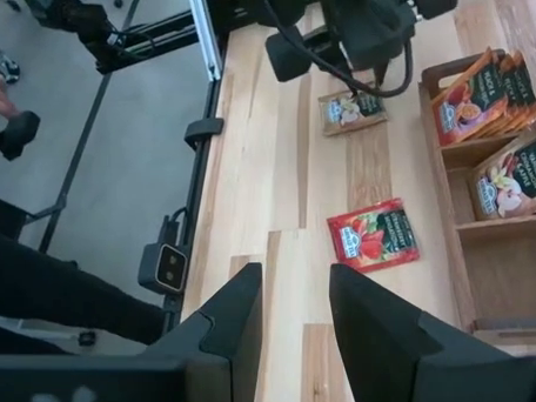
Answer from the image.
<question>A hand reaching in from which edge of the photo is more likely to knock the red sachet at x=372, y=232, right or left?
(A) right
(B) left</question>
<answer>(A) right</answer>
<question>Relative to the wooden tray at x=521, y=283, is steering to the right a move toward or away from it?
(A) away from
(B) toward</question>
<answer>(B) toward</answer>
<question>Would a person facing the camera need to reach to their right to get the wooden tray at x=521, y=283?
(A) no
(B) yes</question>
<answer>(A) no</answer>
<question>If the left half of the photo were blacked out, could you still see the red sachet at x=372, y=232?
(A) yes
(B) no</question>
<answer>(A) yes</answer>
